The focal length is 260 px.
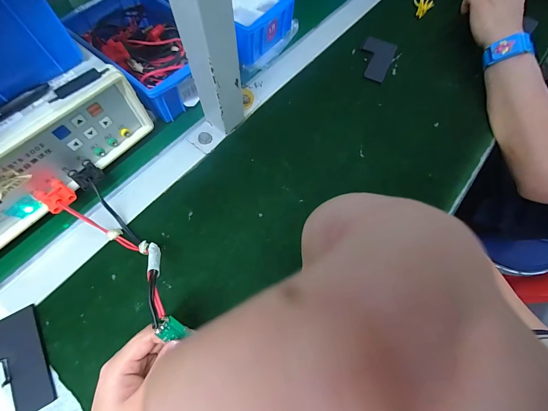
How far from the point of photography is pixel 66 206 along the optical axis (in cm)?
28.8

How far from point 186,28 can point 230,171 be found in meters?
0.161

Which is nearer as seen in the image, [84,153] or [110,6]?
[84,153]

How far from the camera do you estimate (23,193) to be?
277 millimetres

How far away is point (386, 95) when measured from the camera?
1.330ft

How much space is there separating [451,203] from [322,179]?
0.168m

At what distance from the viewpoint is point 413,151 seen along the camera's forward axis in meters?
0.368

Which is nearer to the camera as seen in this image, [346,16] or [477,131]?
[477,131]

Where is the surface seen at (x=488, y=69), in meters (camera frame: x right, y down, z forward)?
(0.321, -0.203, 0.387)

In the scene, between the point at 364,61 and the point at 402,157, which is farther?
the point at 364,61

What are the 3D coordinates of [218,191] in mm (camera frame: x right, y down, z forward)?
(-73, -18, 336)

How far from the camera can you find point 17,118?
0.803ft

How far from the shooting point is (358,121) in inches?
15.11

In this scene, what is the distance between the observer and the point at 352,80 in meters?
0.414

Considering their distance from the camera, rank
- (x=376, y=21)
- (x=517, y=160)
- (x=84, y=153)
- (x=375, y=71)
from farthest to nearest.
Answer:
(x=376, y=21), (x=375, y=71), (x=517, y=160), (x=84, y=153)

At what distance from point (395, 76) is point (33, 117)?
48.0cm

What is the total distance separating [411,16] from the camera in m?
0.477

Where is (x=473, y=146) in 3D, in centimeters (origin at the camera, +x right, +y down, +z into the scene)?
(28.3, -8.4, 36.6)

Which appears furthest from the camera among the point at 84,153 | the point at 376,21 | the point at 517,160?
the point at 376,21

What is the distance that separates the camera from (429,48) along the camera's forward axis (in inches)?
17.70

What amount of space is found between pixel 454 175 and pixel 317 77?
251 millimetres

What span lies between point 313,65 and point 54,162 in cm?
38.6

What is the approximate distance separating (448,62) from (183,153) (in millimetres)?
456
